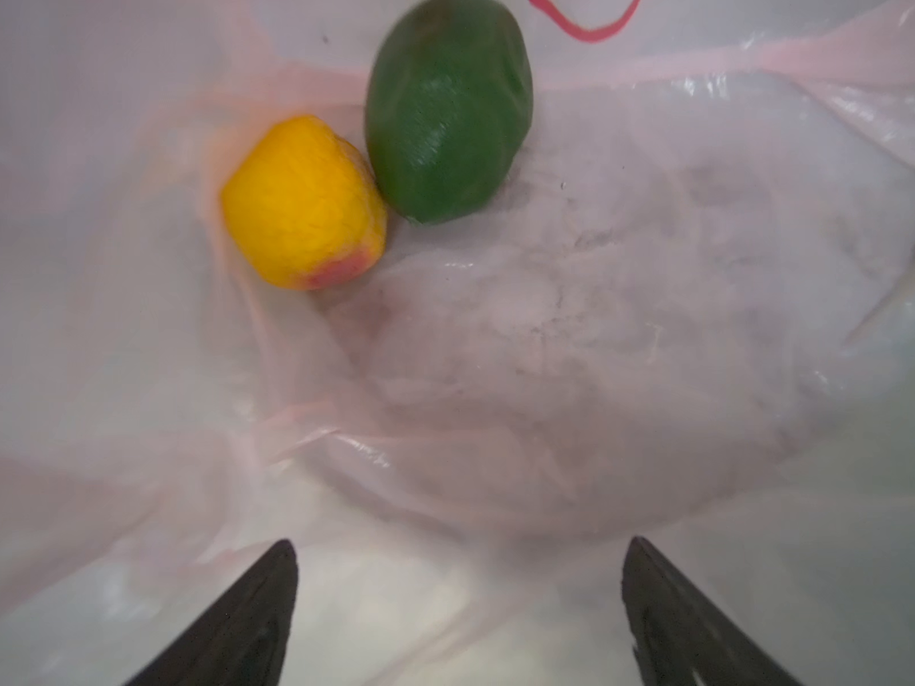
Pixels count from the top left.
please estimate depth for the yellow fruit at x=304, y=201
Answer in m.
0.139 m
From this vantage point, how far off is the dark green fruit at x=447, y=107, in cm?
13.9 cm
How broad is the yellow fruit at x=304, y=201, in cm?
5.7 cm
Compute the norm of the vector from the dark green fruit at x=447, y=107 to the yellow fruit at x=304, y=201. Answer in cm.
6.1 cm
